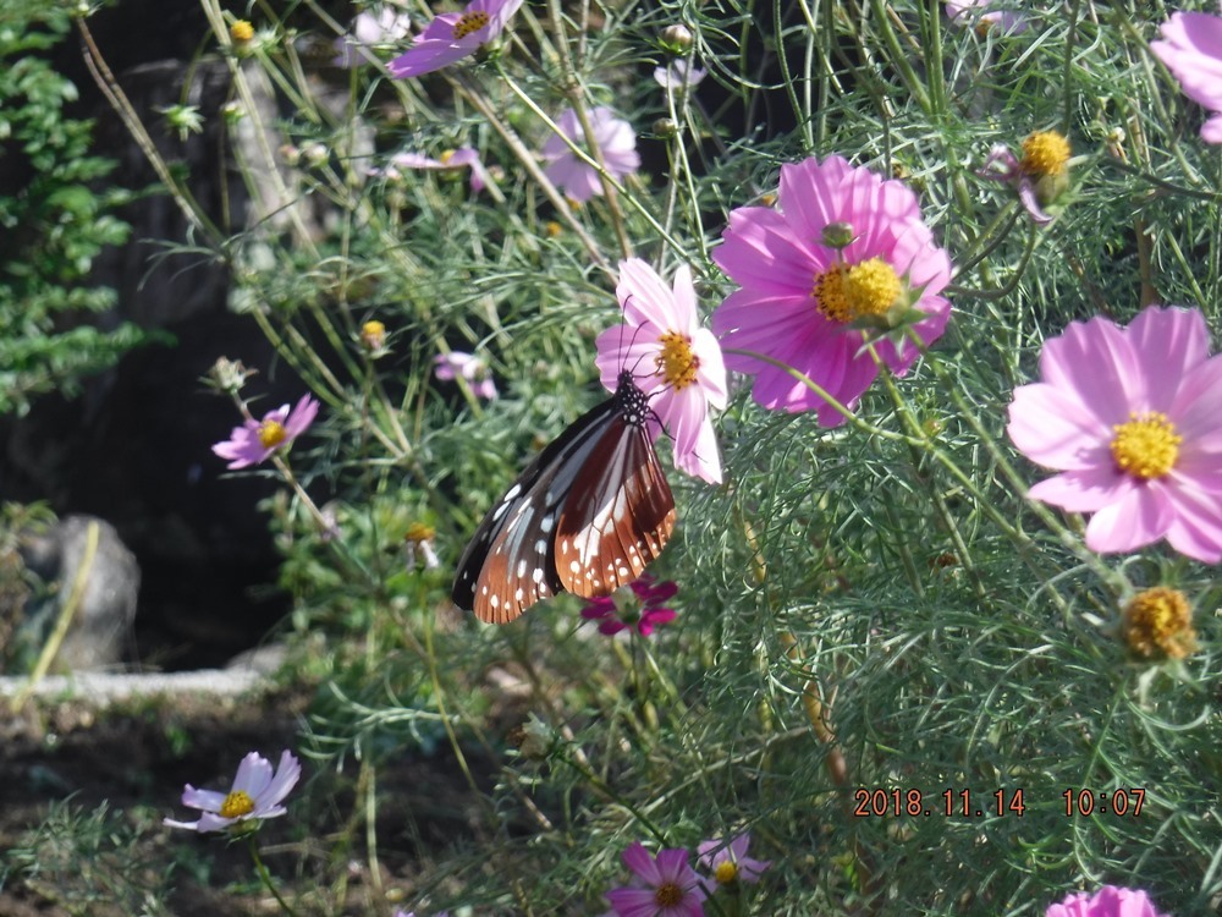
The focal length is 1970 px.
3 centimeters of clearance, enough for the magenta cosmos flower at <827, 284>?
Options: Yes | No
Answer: No
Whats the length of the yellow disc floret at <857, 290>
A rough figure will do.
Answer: 2 centimeters
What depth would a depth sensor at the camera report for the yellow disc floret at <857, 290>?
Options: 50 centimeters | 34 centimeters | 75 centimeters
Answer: 50 centimeters
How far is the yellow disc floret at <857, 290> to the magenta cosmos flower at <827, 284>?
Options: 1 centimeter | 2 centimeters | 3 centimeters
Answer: 3 centimeters
